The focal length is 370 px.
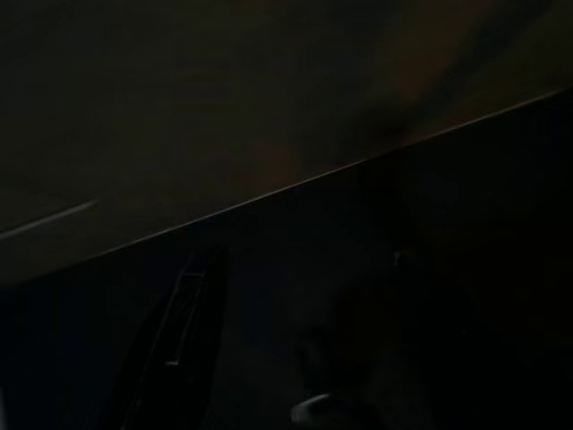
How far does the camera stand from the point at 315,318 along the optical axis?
0.667m

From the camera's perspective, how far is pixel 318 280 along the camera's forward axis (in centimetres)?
68.0

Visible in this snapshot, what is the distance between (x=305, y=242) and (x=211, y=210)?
186 mm

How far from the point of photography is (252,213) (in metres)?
0.708

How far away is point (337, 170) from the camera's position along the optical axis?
694 mm

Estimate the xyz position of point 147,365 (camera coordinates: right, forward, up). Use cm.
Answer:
(-2.6, 6.7, -2.8)

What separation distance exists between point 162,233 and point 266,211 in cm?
21.0

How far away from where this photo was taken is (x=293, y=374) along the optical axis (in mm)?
648

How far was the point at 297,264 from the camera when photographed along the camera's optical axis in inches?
27.13

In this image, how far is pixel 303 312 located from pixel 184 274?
61.0 cm

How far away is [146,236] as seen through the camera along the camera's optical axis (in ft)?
2.284

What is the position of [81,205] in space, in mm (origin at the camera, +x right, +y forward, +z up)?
(-231, 402, 8)

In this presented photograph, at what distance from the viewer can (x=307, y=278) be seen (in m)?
0.683

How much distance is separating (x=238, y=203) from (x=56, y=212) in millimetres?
330

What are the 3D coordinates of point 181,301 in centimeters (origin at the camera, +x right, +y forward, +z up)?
(-2.3, 7.8, -1.9)

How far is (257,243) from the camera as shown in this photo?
2.304 feet
